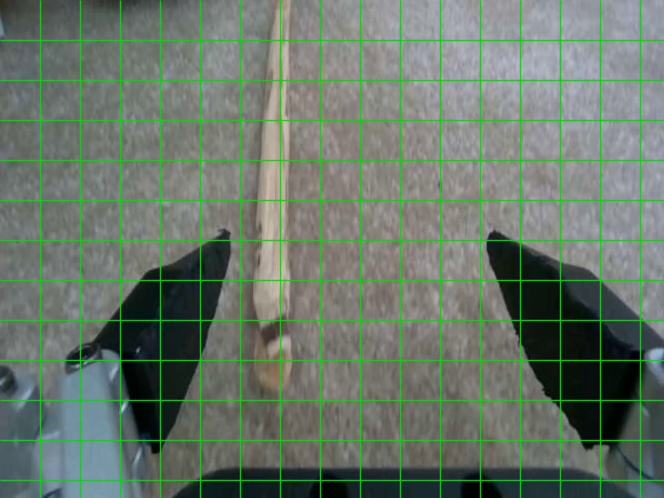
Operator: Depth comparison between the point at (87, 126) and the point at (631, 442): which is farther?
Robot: The point at (87, 126) is the farther one.
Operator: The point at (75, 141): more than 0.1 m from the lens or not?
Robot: yes
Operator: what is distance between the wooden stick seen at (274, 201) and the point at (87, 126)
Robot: It's about 0.127 m.
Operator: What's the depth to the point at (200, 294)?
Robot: I'd say 0.104 m.
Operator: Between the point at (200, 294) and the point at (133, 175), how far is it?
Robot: approx 0.115 m
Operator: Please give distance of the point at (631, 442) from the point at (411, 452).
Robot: It comes to 0.069 m.
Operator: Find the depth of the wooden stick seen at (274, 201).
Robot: Estimated at 0.175 m.
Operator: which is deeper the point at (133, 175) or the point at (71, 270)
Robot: It's the point at (133, 175).
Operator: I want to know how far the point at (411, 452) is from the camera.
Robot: It's 0.125 m away.
